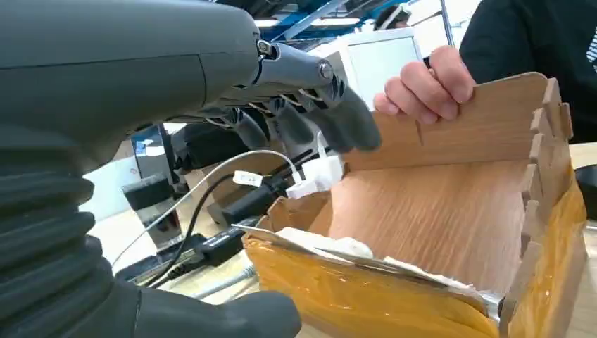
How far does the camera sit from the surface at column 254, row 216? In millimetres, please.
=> It's 502 mm away.
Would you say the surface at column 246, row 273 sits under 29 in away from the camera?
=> Yes.
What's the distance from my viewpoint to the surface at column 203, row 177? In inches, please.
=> Maybe 28.2 in.
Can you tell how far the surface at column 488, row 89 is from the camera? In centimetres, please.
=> Somewhere near 22.0 cm.
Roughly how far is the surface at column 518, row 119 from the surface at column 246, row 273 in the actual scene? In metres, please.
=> Just about 0.288 m.
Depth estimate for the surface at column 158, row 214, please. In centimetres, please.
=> Depth: 61.5 cm.
